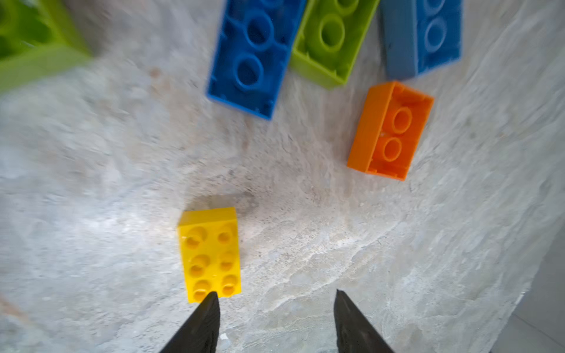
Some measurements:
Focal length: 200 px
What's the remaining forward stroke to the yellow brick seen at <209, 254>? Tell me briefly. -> It's 2.1 centimeters.
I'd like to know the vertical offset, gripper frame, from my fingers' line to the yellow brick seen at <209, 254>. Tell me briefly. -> Looks like 0.7 centimeters up.
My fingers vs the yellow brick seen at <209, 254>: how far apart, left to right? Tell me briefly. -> Roughly 3.7 centimeters to the left for the yellow brick seen at <209, 254>.
